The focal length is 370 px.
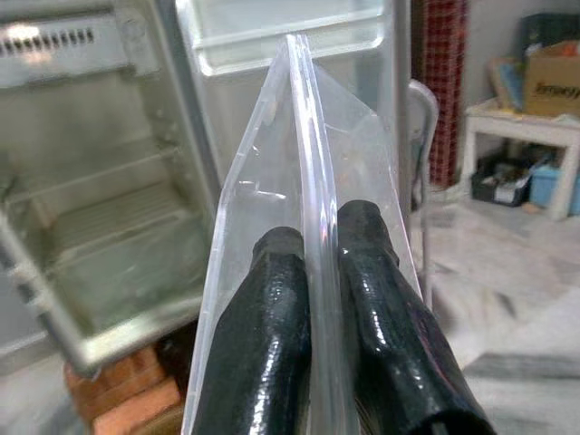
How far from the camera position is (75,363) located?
0.834 metres

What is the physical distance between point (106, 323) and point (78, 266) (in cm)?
17.6

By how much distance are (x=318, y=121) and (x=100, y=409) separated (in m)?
1.089

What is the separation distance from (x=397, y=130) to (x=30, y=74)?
71.1cm

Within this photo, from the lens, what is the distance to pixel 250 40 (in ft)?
2.054

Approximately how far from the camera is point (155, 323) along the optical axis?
0.958m

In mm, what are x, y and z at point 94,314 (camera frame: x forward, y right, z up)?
(906, -488, -251)

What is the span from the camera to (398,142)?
719 millimetres

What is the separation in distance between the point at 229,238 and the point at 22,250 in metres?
0.738

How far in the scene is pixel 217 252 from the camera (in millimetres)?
163

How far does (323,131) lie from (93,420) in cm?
111.2

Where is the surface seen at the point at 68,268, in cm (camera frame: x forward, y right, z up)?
(84.1, -51.4, -12.8)

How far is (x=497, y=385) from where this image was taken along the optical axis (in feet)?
3.019

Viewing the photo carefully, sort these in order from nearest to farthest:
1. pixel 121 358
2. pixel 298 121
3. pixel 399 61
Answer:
pixel 298 121 → pixel 399 61 → pixel 121 358

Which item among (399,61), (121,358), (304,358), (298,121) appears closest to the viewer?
(304,358)

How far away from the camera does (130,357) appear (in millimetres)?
921

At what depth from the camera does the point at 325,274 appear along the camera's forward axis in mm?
76

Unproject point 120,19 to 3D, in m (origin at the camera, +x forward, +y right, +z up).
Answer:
(0.723, -0.337, 0.385)

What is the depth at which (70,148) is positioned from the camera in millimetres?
921

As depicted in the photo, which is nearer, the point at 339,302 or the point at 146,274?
the point at 339,302

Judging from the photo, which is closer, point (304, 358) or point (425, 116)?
point (304, 358)

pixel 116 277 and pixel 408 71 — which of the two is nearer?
pixel 408 71

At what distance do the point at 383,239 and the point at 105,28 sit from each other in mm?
834
